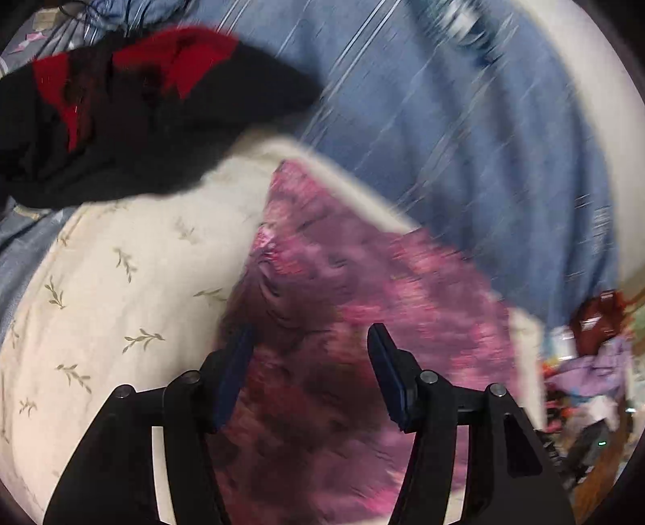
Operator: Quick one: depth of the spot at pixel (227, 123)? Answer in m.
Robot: 0.179 m from the camera.
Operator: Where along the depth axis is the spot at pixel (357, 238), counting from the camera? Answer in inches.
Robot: The spot at pixel (357, 238) sits about 9.3 in away.
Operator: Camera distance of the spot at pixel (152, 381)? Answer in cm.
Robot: Roughly 10.0 cm from the viewpoint.
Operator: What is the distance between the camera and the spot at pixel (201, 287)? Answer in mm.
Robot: The spot at pixel (201, 287) sits about 142 mm away.
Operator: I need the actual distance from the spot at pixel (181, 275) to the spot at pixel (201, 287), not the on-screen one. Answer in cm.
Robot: Looks like 1.6 cm.
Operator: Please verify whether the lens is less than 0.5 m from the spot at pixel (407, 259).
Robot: Yes
